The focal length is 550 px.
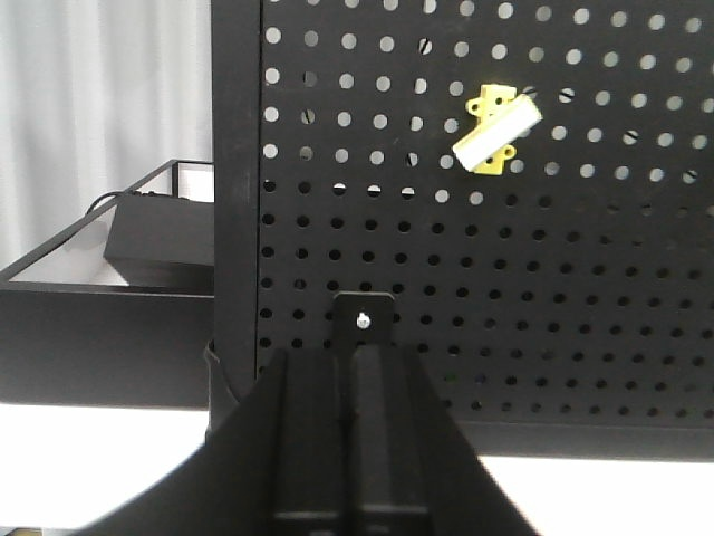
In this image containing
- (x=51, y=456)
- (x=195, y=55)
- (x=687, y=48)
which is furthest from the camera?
(x=195, y=55)

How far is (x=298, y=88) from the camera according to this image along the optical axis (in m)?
0.234

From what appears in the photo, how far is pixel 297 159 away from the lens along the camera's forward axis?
0.243 meters

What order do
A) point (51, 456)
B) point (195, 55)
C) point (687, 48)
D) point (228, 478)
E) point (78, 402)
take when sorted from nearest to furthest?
point (228, 478)
point (687, 48)
point (51, 456)
point (78, 402)
point (195, 55)

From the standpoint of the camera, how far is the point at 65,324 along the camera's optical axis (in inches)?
11.73

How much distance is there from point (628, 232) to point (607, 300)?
3.5 cm

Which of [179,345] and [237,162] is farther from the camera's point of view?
[179,345]

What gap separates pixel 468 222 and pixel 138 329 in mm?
184

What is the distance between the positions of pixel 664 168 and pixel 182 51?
2.667 feet

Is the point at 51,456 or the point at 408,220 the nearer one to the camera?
the point at 408,220

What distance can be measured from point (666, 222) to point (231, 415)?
242 millimetres

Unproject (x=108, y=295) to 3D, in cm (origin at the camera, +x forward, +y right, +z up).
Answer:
(29.3, -12.6, -2.7)

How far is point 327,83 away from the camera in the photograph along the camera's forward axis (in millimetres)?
233

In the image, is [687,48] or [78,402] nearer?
[687,48]

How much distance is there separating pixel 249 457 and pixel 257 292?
0.629 feet

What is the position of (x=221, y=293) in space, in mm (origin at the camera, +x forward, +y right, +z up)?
(261, -59, -23)

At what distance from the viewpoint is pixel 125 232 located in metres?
0.306

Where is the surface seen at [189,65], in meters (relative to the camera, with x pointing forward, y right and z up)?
(0.899, -0.255, 0.291)

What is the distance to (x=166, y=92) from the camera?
92.2cm

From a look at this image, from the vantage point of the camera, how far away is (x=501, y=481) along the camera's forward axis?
288 millimetres

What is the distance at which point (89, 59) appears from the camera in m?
0.891

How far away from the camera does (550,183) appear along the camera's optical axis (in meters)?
0.249

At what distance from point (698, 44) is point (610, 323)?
13.1 centimetres
